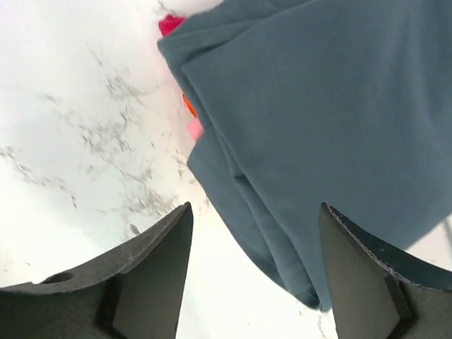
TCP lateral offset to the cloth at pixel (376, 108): right by 0.086 metres
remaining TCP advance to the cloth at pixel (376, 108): 0.106 metres
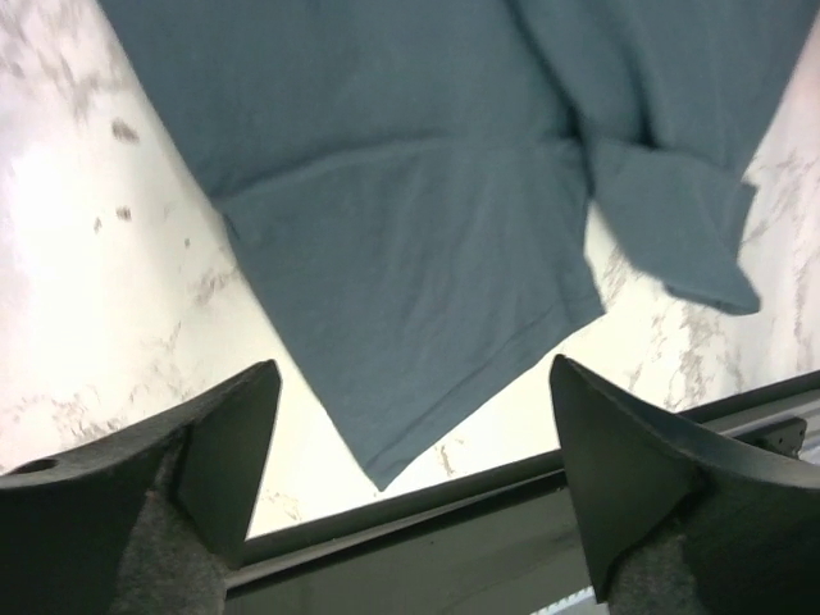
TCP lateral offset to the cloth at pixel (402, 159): left by 0.006 metres
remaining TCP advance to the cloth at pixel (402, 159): 0.148 metres
